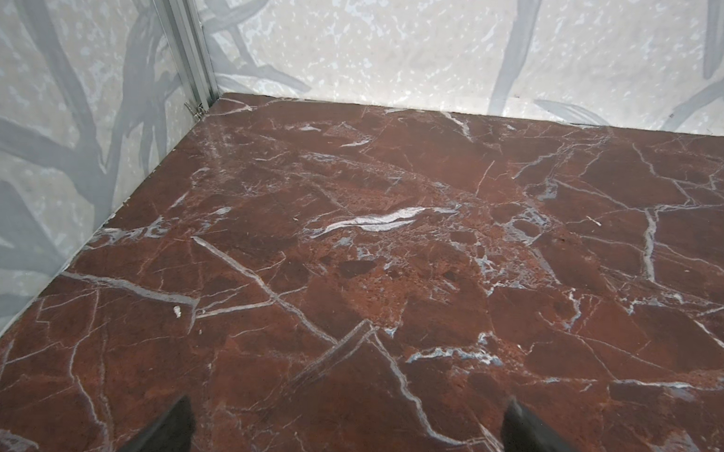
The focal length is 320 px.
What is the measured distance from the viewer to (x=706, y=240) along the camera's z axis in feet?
0.858

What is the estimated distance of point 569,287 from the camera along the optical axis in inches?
8.86

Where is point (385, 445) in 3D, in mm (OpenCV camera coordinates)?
(12, 103, 155)

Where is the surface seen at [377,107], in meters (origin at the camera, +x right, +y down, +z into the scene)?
(0.018, -0.135, 0.394)

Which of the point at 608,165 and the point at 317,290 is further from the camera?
the point at 608,165

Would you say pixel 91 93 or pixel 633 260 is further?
pixel 91 93

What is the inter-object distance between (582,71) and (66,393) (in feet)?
1.755

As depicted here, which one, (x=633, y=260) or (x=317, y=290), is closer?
(x=317, y=290)

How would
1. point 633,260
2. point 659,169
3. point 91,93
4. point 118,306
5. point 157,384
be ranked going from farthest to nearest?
point 659,169, point 91,93, point 633,260, point 118,306, point 157,384

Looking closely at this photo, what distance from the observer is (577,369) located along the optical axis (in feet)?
0.611

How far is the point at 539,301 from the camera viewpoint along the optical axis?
217 millimetres

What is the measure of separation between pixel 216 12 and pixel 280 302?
364 millimetres

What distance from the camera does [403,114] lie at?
0.384 m

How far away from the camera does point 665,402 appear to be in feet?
0.579

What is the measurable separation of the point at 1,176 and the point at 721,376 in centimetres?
49.5

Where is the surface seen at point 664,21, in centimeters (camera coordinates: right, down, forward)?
(30.8, -19.5, 34.9)

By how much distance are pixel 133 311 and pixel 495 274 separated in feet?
0.814

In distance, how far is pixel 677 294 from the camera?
0.738 ft

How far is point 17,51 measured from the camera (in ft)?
0.766

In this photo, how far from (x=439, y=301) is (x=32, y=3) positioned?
37.7 centimetres

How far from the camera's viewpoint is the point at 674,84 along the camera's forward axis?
38.3 centimetres

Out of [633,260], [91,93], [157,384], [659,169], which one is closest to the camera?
[157,384]

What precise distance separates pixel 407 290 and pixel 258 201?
0.481 ft
